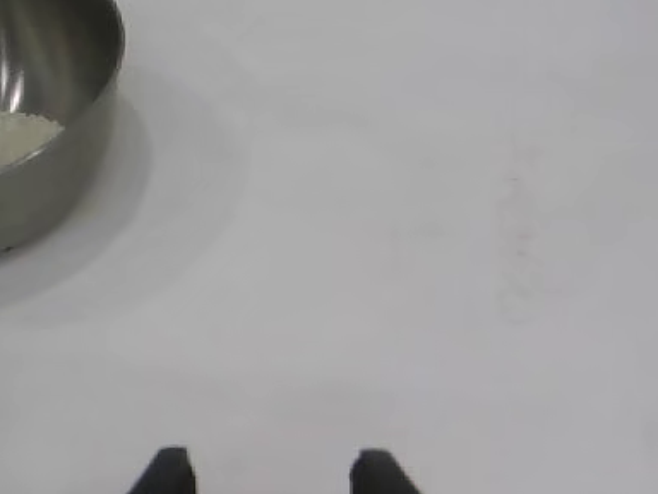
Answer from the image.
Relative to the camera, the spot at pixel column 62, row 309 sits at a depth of 32.6 cm.
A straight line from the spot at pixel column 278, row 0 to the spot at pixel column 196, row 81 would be 8.1 cm long.
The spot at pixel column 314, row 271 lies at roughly 34.2 cm from the camera.
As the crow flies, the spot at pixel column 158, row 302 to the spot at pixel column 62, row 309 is 3.6 cm.
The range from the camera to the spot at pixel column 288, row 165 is 38.4 cm.
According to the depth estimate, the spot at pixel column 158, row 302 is 32.9 cm from the camera.
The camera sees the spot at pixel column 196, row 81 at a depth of 42.6 cm.
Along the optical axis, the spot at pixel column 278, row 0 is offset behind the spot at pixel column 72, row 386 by 17.5 cm.
